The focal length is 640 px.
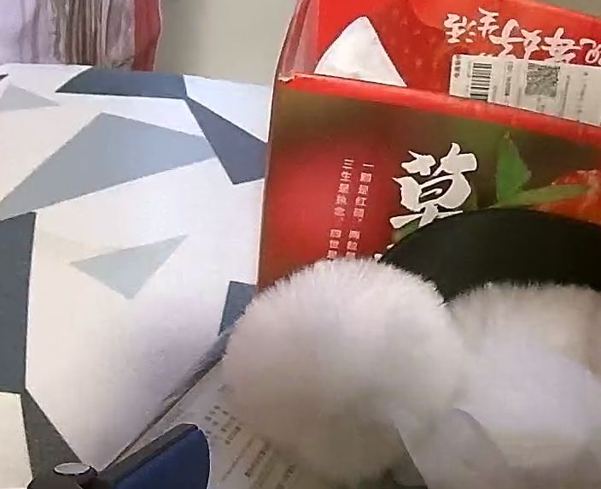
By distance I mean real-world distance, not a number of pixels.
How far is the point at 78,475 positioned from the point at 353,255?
0.525 feet

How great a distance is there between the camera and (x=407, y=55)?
0.415 m

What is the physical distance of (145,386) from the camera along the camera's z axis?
0.849ft

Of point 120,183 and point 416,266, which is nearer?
point 416,266

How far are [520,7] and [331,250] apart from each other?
25.4cm

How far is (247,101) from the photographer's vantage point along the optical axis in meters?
0.500

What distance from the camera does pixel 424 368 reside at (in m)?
0.163

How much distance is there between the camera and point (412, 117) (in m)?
0.211

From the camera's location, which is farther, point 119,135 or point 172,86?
point 172,86

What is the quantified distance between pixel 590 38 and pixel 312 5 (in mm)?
200

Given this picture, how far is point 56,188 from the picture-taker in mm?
371

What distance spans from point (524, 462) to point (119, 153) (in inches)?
13.30

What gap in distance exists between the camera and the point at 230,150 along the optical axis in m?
0.431

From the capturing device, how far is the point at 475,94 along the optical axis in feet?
1.396

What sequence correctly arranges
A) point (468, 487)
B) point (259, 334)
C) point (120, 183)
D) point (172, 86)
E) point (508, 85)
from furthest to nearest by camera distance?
point (172, 86), point (508, 85), point (120, 183), point (259, 334), point (468, 487)

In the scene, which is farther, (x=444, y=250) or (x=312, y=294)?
(x=444, y=250)

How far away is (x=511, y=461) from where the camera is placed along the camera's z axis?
0.152 metres

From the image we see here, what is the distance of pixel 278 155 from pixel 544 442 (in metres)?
0.131

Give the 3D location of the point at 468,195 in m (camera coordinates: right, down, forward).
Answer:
(0.061, -0.018, 0.227)

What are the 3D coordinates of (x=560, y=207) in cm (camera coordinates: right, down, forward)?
(9.7, -1.5, 22.6)

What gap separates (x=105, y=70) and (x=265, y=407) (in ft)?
1.429

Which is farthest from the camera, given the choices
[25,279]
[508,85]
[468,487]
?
[508,85]

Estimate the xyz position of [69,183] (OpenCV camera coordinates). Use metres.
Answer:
(-0.144, -0.038, 0.378)
